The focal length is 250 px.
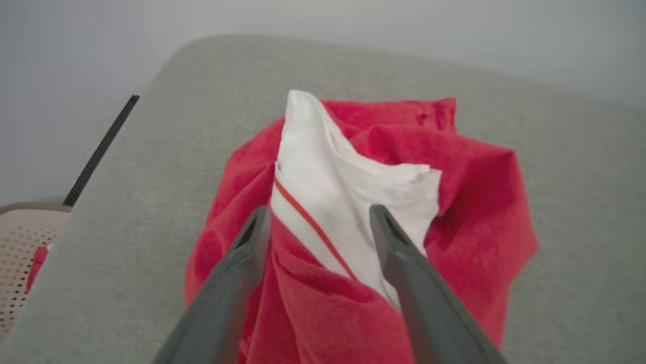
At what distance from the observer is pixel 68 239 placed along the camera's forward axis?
0.206 metres

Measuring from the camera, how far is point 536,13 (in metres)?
0.335

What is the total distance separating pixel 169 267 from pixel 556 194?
0.358 m

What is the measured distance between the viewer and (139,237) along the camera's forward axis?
21.2 centimetres

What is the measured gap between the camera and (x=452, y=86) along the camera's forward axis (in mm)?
318

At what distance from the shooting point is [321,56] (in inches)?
13.24

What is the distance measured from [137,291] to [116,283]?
0.021 m

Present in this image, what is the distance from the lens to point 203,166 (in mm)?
248

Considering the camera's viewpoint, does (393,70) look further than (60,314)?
Yes

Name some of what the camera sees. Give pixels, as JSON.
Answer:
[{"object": "black strip", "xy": [100, 149]}, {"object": "beige perforated basket", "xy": [20, 238]}]

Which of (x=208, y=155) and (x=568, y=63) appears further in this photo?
(x=568, y=63)

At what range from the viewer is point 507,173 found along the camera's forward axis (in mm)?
154

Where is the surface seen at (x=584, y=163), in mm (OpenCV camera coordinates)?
(287, -12, 261)

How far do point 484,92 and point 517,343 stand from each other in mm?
277

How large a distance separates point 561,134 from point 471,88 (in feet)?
0.381

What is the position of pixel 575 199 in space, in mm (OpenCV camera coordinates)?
(248, 25, 234)

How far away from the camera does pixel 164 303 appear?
186 millimetres
